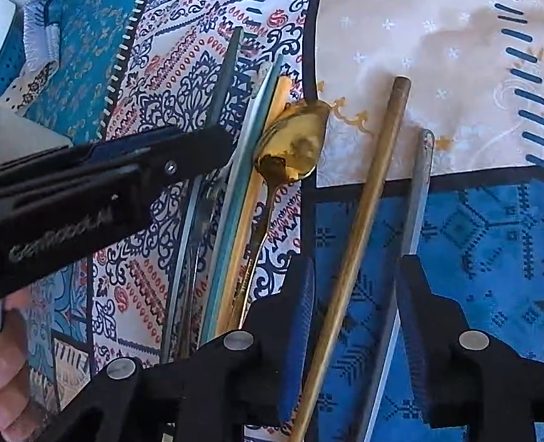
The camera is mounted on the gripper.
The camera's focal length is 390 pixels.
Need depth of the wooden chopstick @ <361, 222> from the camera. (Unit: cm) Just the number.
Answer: 15.7
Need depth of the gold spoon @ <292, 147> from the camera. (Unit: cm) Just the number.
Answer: 18.4
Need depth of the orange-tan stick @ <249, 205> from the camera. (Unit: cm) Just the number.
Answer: 19.0
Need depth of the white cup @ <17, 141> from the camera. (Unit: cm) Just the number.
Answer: 24.1
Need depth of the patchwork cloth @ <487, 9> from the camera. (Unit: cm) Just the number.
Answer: 14.2
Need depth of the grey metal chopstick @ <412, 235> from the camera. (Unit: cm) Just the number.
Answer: 14.7
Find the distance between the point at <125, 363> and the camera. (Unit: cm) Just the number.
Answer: 7.6
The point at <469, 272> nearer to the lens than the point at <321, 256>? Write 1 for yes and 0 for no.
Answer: 1
